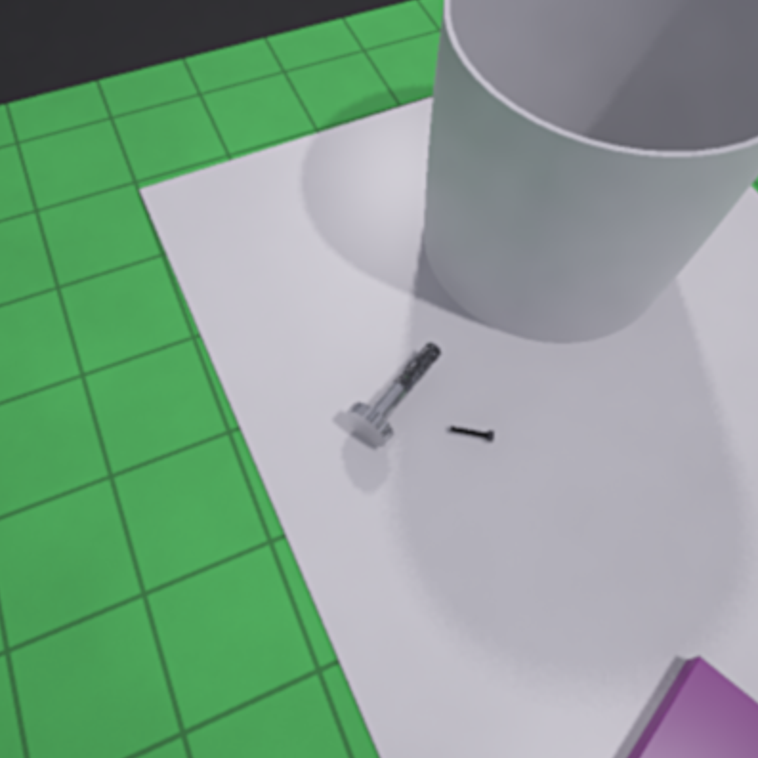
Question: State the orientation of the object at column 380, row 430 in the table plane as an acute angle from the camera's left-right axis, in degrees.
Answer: 52

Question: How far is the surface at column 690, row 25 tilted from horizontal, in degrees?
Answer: 89

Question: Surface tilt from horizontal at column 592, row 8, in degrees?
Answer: 88

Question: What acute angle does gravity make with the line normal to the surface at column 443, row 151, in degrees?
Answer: 88

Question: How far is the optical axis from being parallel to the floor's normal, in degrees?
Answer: 28

